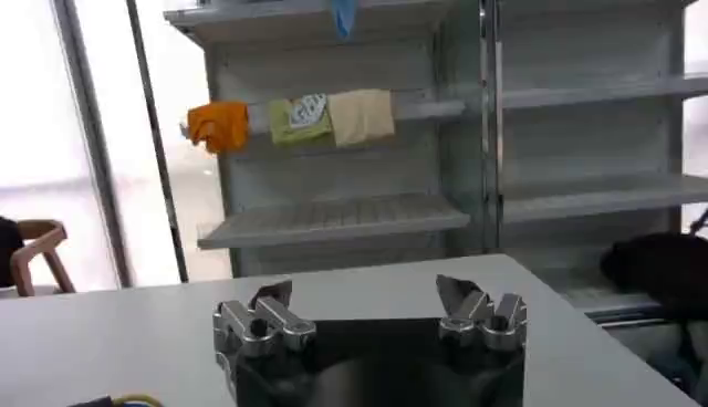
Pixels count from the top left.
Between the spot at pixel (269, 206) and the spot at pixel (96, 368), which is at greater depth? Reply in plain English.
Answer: Between the spot at pixel (269, 206) and the spot at pixel (96, 368), the one lying at greater depth is the spot at pixel (269, 206).
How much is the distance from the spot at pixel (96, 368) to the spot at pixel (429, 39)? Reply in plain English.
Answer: Straight-line distance, the spot at pixel (96, 368) to the spot at pixel (429, 39): 1.48 m.
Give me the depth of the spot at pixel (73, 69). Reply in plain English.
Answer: The depth of the spot at pixel (73, 69) is 1.67 m.
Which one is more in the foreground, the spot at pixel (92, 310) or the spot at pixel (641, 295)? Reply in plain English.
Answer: Between the spot at pixel (92, 310) and the spot at pixel (641, 295), the one more in the foreground is the spot at pixel (92, 310).
